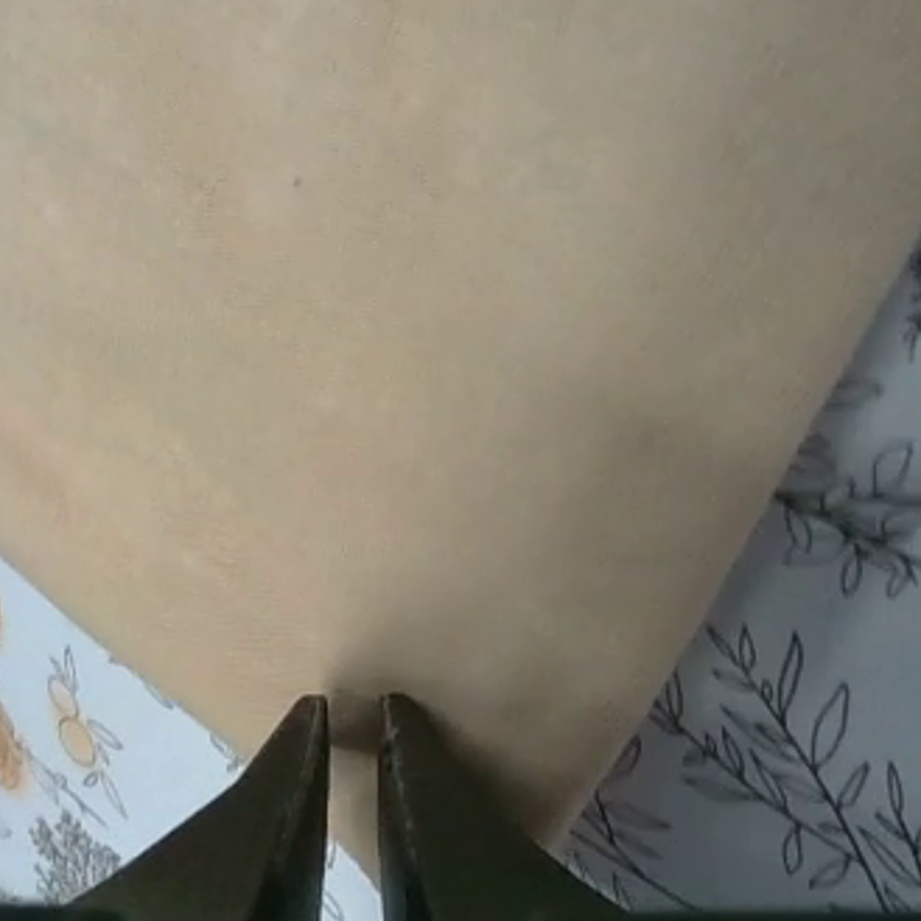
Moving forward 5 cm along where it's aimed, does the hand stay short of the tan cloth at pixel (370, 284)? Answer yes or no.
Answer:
No.
